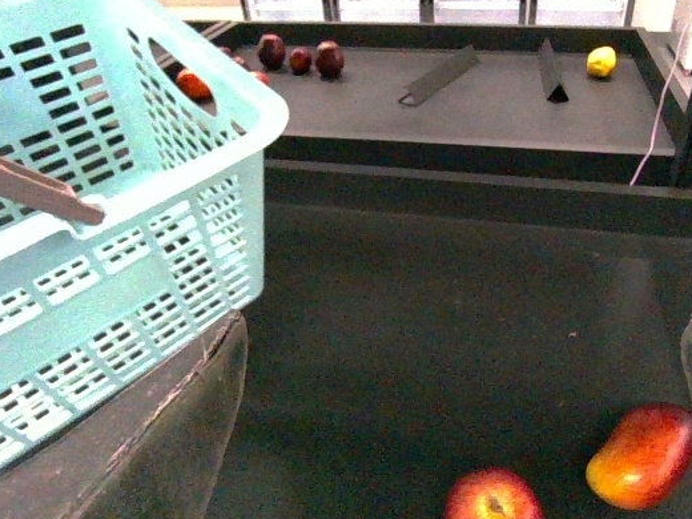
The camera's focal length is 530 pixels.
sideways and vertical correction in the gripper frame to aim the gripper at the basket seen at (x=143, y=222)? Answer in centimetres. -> left by 15.7, down by 7.6
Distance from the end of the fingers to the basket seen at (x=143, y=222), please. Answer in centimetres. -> 24.0
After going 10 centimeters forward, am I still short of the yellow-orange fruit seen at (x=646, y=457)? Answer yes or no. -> yes
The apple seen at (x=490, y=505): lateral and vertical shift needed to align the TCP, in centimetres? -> right by 4.4, down by 32.3
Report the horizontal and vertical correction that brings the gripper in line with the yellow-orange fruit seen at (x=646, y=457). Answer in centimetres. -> right by 17.7, down by 32.2
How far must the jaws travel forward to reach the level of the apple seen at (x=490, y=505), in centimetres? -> 16.1
